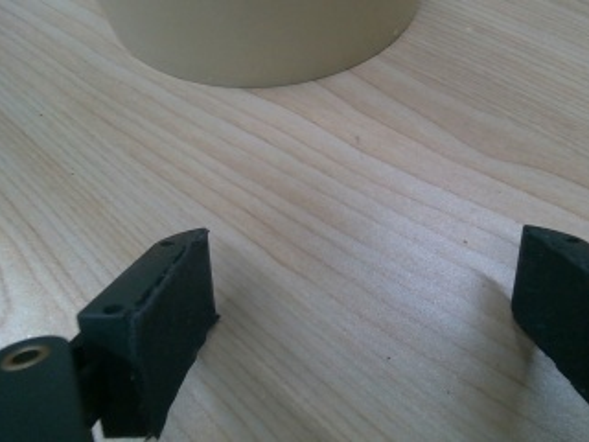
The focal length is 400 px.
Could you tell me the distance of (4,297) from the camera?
11.1 centimetres

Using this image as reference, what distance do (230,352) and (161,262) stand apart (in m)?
0.04

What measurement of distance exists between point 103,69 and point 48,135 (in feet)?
0.11

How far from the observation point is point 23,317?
0.354 feet

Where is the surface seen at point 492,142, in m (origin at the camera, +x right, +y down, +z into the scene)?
(0.064, -0.025, 0.124)

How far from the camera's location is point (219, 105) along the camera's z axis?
140mm

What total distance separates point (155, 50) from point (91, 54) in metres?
0.03

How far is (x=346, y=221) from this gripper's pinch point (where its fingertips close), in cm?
0.8

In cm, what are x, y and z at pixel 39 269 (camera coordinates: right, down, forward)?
(-6.9, 1.3, 11.4)

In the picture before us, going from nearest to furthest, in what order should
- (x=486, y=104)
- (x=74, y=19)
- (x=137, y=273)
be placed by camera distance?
1. (x=137, y=273)
2. (x=486, y=104)
3. (x=74, y=19)

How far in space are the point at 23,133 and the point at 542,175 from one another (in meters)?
0.17

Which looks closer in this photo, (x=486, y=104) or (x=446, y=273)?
(x=446, y=273)

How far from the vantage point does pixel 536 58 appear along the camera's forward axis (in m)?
0.14

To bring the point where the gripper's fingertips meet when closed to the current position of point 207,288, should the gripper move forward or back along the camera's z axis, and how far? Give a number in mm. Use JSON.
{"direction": "back", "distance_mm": 25}

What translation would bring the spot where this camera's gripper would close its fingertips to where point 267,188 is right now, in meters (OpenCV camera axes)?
(-0.026, -0.016, 0.011)

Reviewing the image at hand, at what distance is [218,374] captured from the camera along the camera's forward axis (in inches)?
3.81

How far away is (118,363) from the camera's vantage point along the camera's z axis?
0.06 metres

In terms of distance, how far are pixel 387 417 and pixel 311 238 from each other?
4.9cm

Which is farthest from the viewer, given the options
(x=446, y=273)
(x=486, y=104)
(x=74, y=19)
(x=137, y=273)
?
(x=74, y=19)

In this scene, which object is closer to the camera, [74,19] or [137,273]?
[137,273]

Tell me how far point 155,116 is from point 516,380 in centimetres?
13.3

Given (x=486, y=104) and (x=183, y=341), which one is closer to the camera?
(x=183, y=341)

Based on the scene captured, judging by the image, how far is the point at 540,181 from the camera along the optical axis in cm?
11.6

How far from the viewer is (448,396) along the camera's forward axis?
90 millimetres

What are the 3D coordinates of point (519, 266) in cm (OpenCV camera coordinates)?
(4.9, 1.0, 8.3)

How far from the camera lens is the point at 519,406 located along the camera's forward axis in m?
0.09

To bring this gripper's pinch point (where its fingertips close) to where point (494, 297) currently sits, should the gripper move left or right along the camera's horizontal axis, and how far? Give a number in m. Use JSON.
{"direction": "right", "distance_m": 0.033}
